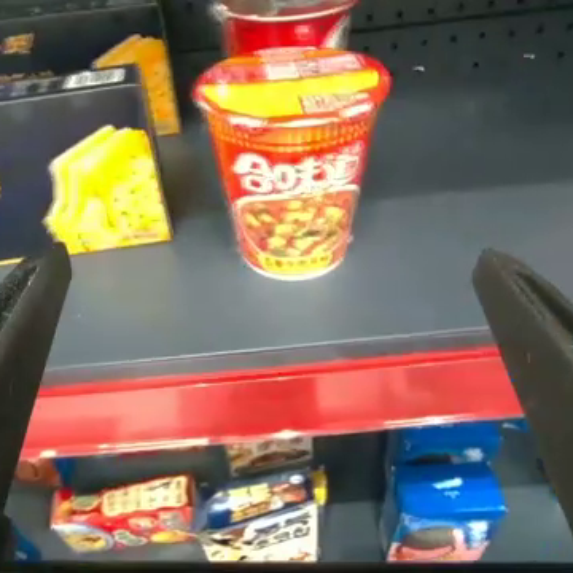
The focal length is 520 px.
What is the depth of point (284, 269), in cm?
30.6
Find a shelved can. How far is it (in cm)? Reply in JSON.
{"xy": [288, 101], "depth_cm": 24.0}
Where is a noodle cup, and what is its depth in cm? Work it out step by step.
Location: (311, 29)
Opposite edges: (220, 27), (347, 27)
Span in pixels = 347 - 220 = 127 px
Real span ≈ 8.6 cm
Distance = focal length * real span / span in pixels = 520 * 8.6 / 127 = 35.2 cm
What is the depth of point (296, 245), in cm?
28.9
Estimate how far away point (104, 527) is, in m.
0.562
